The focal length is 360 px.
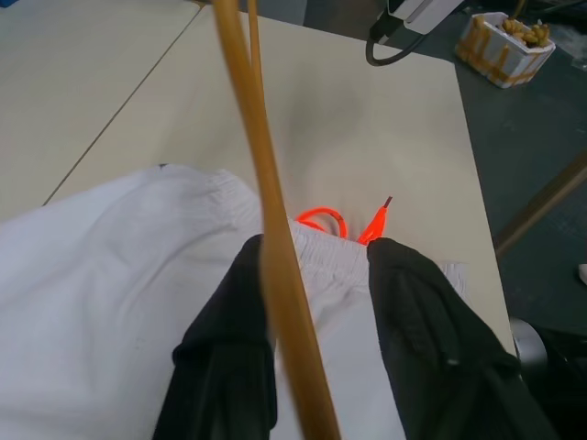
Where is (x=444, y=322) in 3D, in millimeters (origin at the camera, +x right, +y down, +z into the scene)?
(27, 18, 64)

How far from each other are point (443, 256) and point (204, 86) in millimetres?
319

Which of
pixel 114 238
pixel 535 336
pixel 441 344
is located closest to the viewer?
pixel 441 344

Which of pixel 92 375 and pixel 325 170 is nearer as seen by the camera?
pixel 92 375

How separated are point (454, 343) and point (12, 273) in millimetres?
286

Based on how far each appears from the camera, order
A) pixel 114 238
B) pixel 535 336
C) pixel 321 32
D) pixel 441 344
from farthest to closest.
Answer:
pixel 321 32, pixel 535 336, pixel 114 238, pixel 441 344

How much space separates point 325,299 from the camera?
261mm

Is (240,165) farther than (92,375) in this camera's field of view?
Yes

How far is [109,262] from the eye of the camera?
0.824 feet

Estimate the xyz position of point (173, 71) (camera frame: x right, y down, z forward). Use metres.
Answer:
(-0.143, -0.180, 0.428)

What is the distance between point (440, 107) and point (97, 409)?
1.512 ft

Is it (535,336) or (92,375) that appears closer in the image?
(92,375)

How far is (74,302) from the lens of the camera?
0.769ft

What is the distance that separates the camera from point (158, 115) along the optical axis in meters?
0.375

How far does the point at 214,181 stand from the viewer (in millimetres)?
304

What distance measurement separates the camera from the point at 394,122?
0.417m

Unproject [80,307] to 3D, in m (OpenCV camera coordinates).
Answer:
(-0.139, 0.056, 0.233)

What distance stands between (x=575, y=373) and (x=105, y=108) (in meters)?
0.550

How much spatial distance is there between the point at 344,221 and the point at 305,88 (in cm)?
20.7

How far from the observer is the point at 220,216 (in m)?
0.285

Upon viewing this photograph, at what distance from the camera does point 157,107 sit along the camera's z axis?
0.383 meters

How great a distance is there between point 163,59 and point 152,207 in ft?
0.851

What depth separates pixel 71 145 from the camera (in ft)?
1.088
